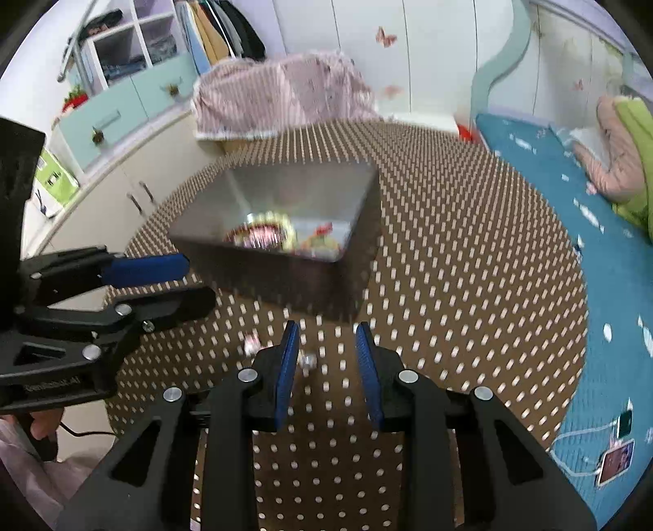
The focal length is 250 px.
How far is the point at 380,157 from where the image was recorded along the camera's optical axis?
0.30m

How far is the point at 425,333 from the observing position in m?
0.15

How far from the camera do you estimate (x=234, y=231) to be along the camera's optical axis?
0.759 feet

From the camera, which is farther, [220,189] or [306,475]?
[220,189]

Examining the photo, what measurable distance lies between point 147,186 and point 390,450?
1063 millimetres

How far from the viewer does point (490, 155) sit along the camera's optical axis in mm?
276

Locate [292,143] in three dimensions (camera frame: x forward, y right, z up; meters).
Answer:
(0.386, -0.057, 0.207)

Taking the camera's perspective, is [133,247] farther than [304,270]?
Yes

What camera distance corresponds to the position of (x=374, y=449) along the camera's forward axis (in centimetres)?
11.2

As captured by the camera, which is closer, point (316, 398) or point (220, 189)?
point (316, 398)

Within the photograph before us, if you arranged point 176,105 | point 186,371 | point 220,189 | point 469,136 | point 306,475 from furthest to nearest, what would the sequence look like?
point 469,136, point 176,105, point 220,189, point 186,371, point 306,475

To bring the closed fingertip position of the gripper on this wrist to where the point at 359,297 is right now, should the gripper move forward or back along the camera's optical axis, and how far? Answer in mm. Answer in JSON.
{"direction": "forward", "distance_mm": 33}

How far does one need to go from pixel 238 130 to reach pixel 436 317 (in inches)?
43.96

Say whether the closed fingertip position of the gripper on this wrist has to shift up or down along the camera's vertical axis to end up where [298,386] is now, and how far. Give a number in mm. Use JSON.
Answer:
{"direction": "down", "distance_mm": 38}

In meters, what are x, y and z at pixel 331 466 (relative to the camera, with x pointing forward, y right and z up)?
(0.109, 0.003, -0.112)

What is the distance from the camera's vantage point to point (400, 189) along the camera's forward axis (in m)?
0.25

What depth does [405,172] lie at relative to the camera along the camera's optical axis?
0.27 metres

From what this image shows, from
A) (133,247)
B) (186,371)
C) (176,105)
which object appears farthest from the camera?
(176,105)

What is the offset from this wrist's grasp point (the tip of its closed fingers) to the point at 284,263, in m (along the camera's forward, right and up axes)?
(0.003, -0.023, 0.038)

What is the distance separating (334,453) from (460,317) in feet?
0.39

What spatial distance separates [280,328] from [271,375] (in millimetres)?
96

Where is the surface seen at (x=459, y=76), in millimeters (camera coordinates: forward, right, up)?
(967, 755, 1074)

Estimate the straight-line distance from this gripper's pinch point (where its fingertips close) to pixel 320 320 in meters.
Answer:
0.04

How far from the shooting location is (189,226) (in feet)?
0.61

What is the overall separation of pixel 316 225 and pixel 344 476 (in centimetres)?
20.1

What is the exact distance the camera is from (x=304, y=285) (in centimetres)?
14.3

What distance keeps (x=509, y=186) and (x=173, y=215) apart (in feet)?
1.48
